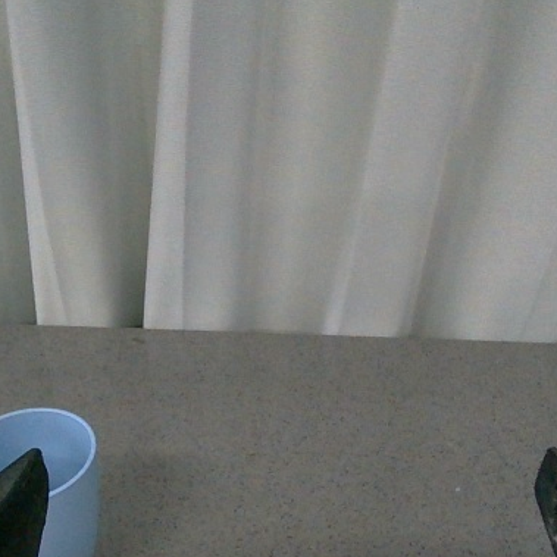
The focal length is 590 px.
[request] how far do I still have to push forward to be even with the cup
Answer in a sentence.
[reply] The forward distance from the fingertips along the gripper's axis to the cup is 21.9 cm.
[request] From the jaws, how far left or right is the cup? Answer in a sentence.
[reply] Seen from the wrist camera, the cup is offset from the fingertips by 11.9 cm to the left.
